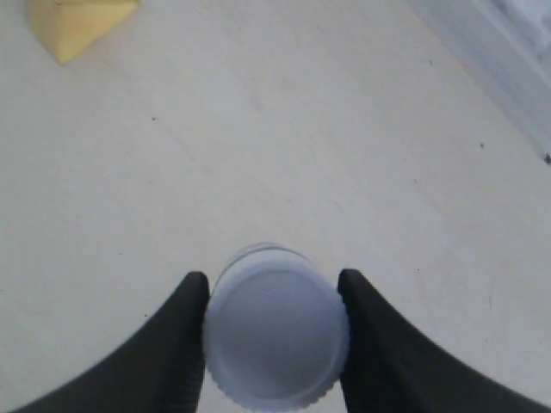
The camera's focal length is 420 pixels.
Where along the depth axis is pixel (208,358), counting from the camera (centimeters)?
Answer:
Maybe 9.6 cm.
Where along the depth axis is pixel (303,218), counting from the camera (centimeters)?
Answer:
Maybe 28.8 cm.
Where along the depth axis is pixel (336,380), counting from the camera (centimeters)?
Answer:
Maybe 9.8 cm.
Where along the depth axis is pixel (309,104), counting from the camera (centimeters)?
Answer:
Maybe 31.2 cm.
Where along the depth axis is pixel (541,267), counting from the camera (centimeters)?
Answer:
Maybe 30.1 cm.
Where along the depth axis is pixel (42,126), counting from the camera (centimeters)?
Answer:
Maybe 28.1 cm.
